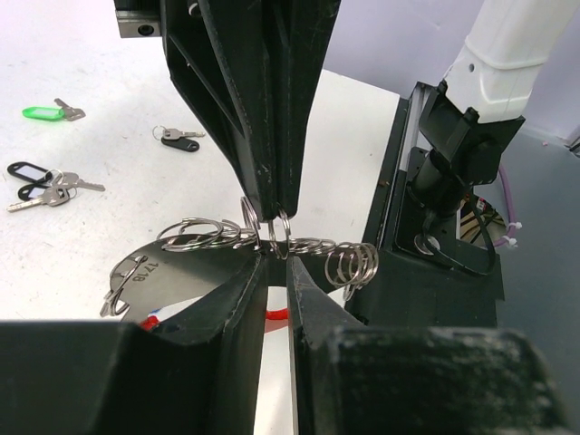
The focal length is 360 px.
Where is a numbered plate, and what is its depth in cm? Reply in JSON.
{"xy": [166, 278], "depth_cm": 17.2}
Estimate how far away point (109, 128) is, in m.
0.443
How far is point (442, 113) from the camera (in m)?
0.353
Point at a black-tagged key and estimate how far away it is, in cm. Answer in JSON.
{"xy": [184, 144], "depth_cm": 44.3}
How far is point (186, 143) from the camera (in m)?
0.445
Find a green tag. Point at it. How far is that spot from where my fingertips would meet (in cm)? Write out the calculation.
Where the fingertips would meet: at (276, 262), depth ≈ 14.9 cm
Green tag: at (49, 113), depth ≈ 43.5 cm
Ahead = object depth - fingertip depth = 43.5 - 14.9 = 28.6 cm
Right of the fingertips ≈ -29.0 cm
Down from the fingertips ≈ -15.0 cm
Straight-line distance = √(ahead² + right² + down²) = √(28.6² + (-29.0)² + (-15.0)²) = 43.4 cm
